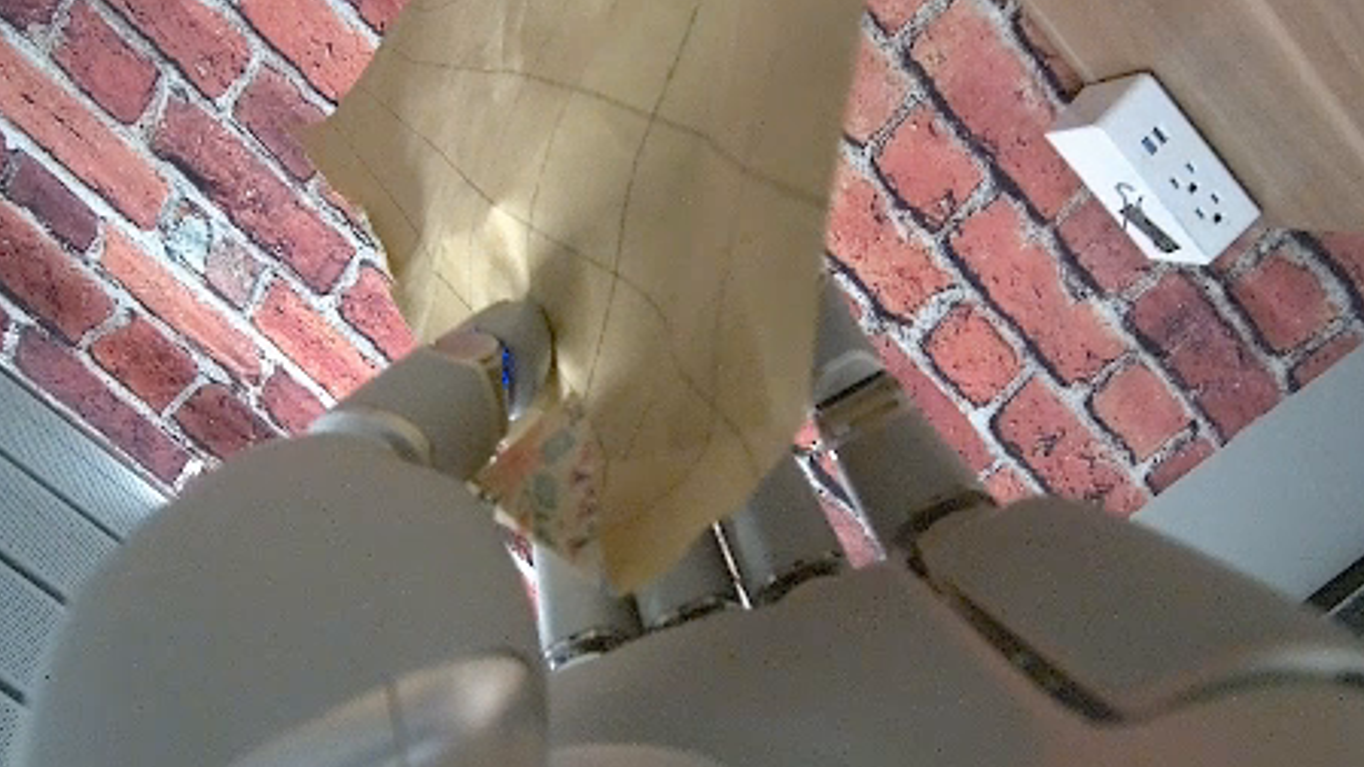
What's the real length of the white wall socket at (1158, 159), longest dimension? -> 15.0 centimeters
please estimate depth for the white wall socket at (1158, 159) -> 49.4 centimeters
